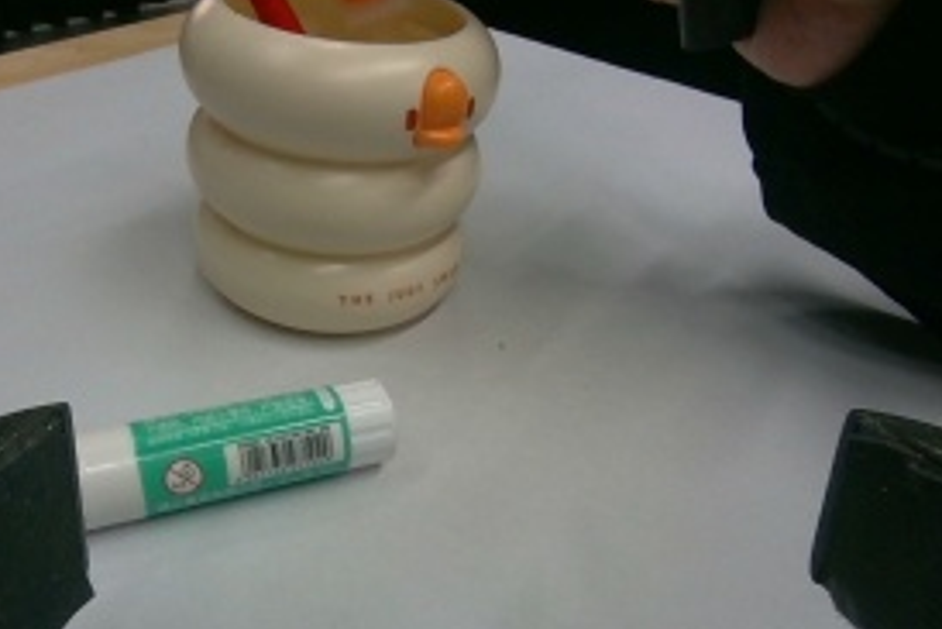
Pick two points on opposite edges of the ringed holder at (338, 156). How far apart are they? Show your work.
Real size ≈ 9.6 cm
Edges: (190, 163), (479, 163)
Size in the image = 479 − 190 = 289 px
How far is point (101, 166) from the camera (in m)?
0.35
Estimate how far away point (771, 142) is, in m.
0.27
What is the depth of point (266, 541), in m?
0.20
